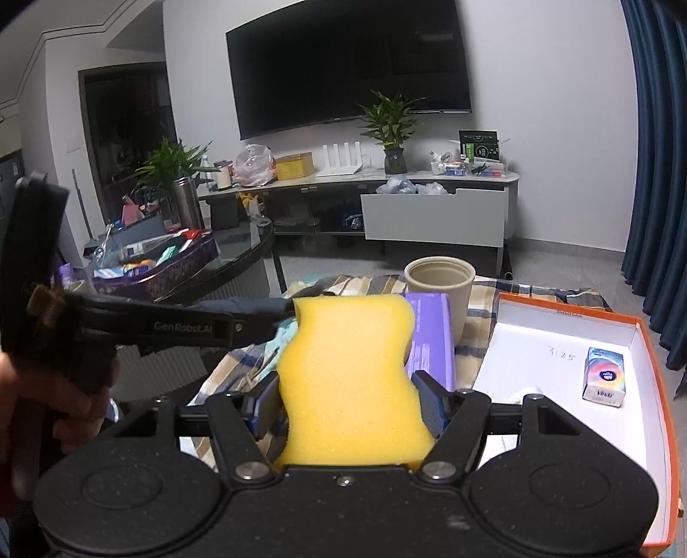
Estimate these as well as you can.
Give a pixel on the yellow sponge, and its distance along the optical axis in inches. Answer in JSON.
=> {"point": [348, 378], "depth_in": 5.0}
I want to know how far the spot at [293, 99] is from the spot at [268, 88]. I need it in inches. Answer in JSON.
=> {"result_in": 7.7}
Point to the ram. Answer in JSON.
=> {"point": null}
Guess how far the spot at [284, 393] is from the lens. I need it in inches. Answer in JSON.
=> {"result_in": 4.9}
